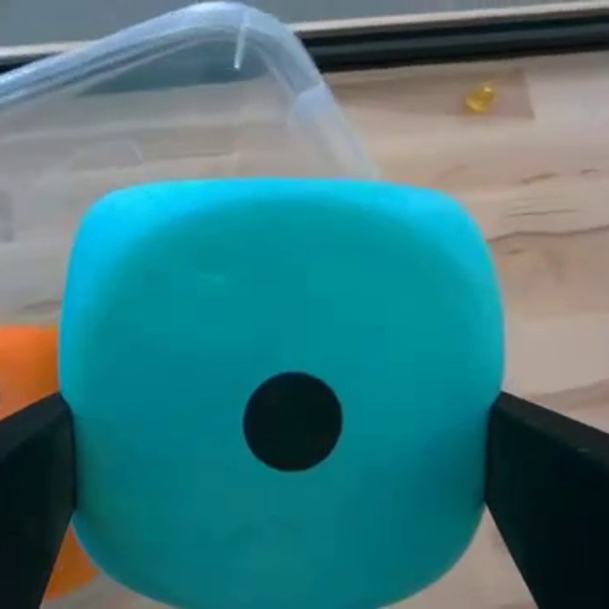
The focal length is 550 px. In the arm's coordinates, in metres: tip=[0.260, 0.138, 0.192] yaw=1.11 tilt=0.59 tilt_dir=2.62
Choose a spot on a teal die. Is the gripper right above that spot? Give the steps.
Teal die: at (283, 323)
Going straight down, the gripper lands at: (280, 404)
Gap right in the picture ≈ -0.003 m
Gap up in the picture ≈ 0.012 m
Picture right, in the arm's axes = (cos(yaw), sin(yaw)) = (cos(1.11), sin(1.11)) = (0.445, 0.896)
Picture up, in the arm's axes = (-sin(yaw), cos(yaw)) = (-0.896, 0.445)
Move = gap right · picture right + gap up · picture up = -0.003 · (0.445, 0.896) + 0.012 · (-0.896, 0.445) = (-0.012, 0.003) m
Target = tip + move = (0.260, 0.138) + (-0.012, 0.003) = (0.248, 0.141) m
Distance to move = √((-0.012)² + 0.003²) = 0.012 m
Lined up (within 0.02 m)? 0.012 < 0.02, so yes
